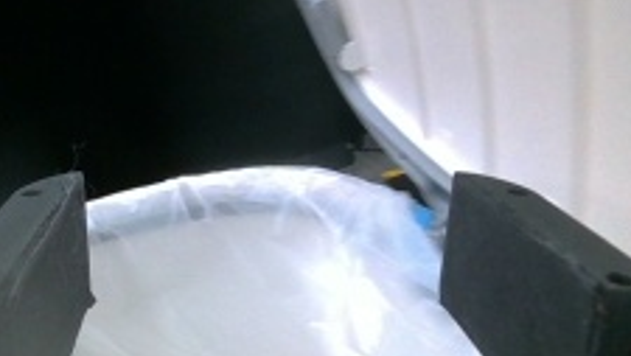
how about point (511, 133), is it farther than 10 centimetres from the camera yes
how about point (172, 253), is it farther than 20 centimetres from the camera yes
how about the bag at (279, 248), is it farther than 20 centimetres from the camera yes
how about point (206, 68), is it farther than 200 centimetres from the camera no
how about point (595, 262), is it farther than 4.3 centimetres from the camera yes
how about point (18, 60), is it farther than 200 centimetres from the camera no
